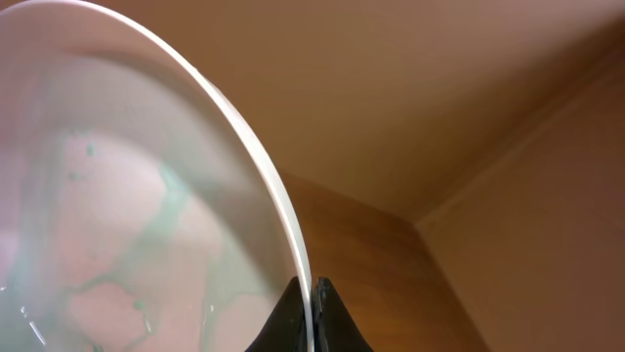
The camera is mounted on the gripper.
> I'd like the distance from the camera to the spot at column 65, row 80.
Judging by eye, the spot at column 65, row 80 is 4.4 in from the camera.
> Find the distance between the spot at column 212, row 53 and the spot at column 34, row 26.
From the spot at column 212, row 53 to the spot at column 34, row 26 it is 15.8 in.
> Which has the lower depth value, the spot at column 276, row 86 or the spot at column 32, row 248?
In the depth comparison of the spot at column 276, row 86 and the spot at column 32, row 248, the closer one is the spot at column 32, row 248.
